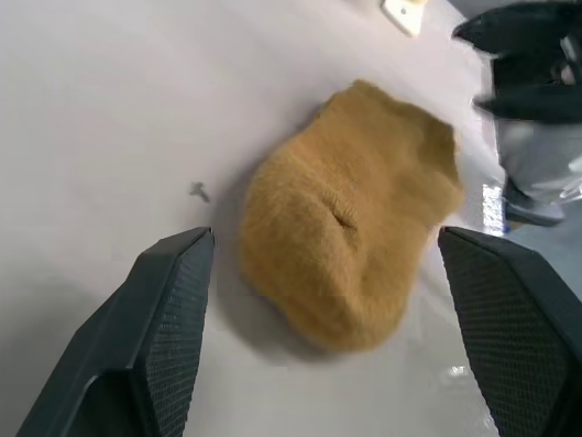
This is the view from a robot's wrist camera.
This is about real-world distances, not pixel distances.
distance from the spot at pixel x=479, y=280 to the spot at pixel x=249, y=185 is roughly 10.3 cm
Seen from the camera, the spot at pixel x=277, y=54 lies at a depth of 24.0 cm.
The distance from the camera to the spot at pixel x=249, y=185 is 16.9 cm.
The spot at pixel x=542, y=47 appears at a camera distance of 23.9 cm.
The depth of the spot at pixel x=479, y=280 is 8.5 cm.
